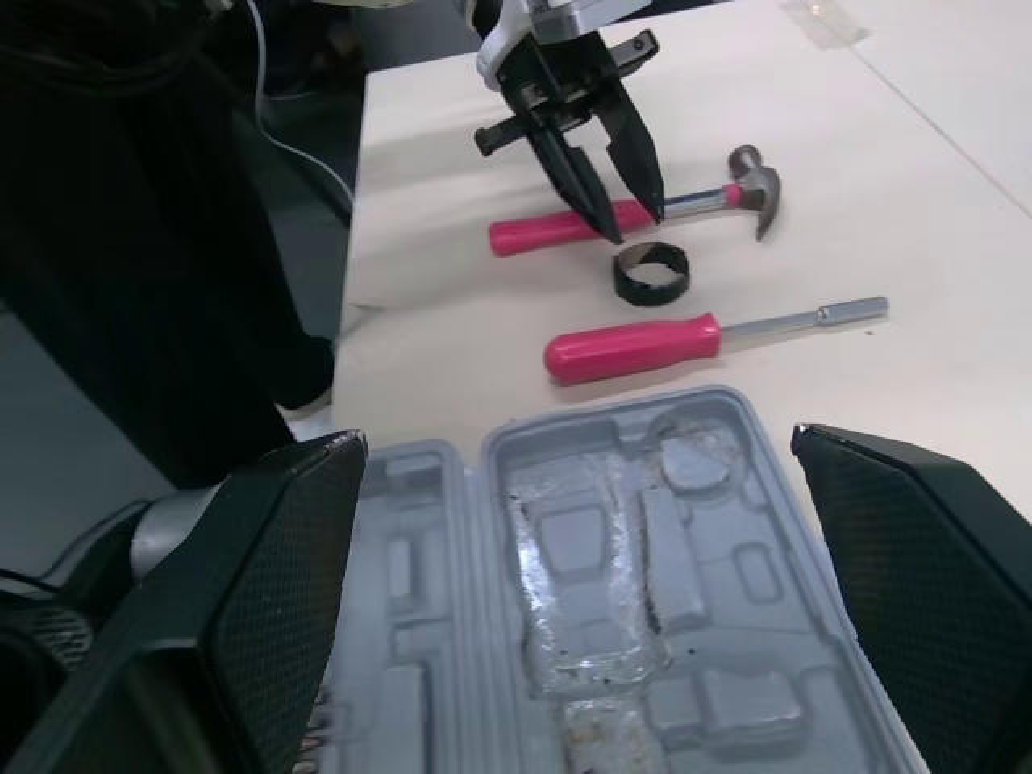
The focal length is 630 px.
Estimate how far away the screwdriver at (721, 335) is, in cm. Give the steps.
Actual span ≈ 17.9 cm
Opposite edges: (546, 362), (887, 310)
Span in the image = √((887 − 546)² + (362 − 310)²) = 345 px
Depth = focal length × actual span ÷ span in the image = 630 × 17.9 ÷ 345 = 32.7 cm
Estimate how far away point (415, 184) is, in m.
0.478
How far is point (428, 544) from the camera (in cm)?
26.9
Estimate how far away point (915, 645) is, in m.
0.072
